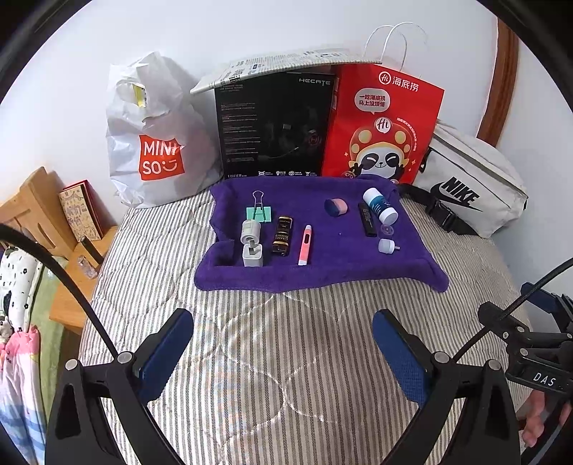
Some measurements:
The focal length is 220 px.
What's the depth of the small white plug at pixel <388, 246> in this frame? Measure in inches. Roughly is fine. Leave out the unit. 13
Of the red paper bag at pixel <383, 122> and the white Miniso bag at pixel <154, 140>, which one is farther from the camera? red paper bag
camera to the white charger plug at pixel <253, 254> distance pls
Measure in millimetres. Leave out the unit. 294
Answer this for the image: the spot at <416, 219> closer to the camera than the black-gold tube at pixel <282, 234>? nope
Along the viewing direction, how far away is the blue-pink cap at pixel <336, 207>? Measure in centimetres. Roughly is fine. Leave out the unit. 38
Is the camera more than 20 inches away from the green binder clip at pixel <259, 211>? nope
